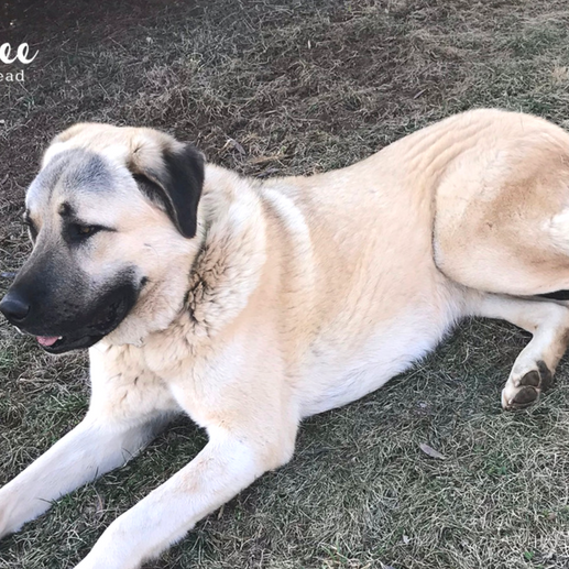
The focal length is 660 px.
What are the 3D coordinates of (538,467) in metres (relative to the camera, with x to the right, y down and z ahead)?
(1.01, 0.73, 2.56)

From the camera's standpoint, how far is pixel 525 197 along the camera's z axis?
3.15 metres

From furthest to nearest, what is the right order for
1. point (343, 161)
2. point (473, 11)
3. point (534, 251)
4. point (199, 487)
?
point (473, 11) > point (343, 161) > point (534, 251) > point (199, 487)

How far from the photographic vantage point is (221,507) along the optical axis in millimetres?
2642

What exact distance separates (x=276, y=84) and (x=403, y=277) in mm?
2737

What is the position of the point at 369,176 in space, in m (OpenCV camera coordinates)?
(0.45, -0.56, 3.49)

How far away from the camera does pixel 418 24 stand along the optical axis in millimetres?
5895

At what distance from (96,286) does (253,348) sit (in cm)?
69

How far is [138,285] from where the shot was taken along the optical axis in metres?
2.64

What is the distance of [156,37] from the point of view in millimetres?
6190

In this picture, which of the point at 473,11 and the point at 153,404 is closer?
the point at 153,404

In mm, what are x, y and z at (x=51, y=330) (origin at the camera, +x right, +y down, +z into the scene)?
(-877, 176, 2469)

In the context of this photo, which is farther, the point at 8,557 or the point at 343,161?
the point at 343,161

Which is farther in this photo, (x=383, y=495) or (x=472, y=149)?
(x=472, y=149)

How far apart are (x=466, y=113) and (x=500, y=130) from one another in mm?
347

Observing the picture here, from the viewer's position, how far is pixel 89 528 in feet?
8.62

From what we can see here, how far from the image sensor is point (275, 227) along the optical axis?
10.1ft

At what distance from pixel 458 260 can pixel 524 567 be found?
154 cm

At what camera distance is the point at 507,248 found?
317 centimetres

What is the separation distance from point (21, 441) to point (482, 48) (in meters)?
4.60

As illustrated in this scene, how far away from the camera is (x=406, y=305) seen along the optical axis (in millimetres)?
3254

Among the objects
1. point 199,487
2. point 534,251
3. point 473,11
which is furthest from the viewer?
point 473,11

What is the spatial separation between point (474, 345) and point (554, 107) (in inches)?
93.7
